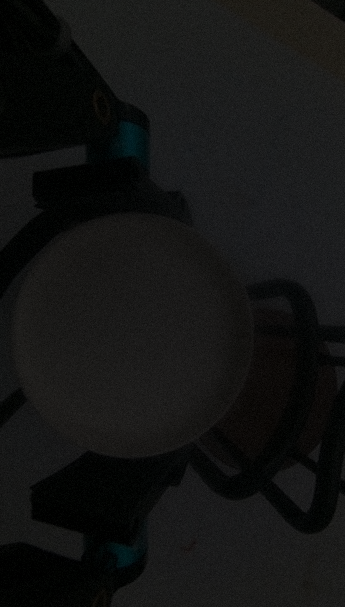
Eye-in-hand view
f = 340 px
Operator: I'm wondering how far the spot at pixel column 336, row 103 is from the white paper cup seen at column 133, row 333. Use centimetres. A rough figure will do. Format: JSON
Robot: {"result_cm": 28}
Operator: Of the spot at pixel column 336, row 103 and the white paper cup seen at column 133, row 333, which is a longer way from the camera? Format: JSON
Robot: {"result": "spot at pixel column 336, row 103"}
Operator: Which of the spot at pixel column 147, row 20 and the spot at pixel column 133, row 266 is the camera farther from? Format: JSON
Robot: {"result": "spot at pixel column 147, row 20"}
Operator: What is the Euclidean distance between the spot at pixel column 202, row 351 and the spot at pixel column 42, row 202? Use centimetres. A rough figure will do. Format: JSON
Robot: {"result_cm": 5}
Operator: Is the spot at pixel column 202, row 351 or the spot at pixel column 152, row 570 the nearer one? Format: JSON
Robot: {"result": "spot at pixel column 202, row 351"}
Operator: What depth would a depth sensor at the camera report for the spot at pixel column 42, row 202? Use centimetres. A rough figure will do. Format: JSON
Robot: {"result_cm": 8}
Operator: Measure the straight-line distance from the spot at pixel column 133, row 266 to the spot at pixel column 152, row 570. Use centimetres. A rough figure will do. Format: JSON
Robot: {"result_cm": 22}
